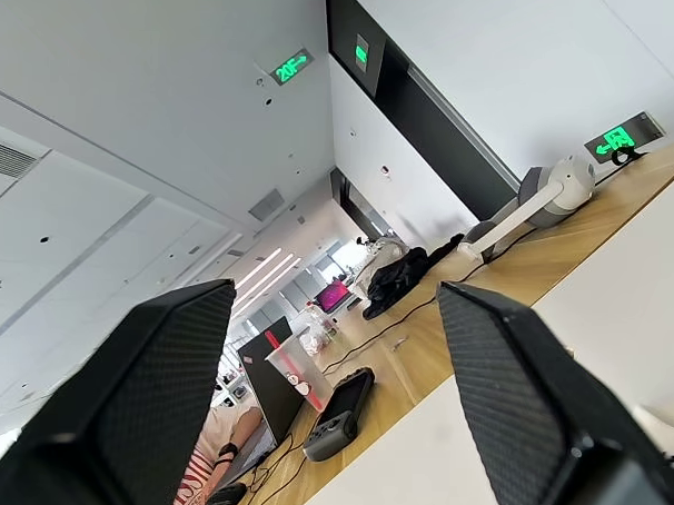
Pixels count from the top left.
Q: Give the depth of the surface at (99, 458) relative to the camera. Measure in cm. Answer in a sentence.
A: Seen from the camera, the surface at (99, 458) lies at a depth of 4.9 cm.
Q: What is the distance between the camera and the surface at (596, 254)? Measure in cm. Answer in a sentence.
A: The surface at (596, 254) lies at roughly 43.4 cm from the camera.
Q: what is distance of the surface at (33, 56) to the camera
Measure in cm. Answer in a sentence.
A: In camera coordinates, the surface at (33, 56) has a depth of 145.8 cm.
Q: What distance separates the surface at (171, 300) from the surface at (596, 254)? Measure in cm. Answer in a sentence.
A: Taking depth into account, the surface at (171, 300) and the surface at (596, 254) are 52.0 cm apart.
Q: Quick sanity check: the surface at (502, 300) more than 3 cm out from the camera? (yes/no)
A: Yes
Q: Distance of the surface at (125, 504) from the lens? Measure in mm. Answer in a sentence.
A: The estimated depth of the surface at (125, 504) from the camera is 55 mm.
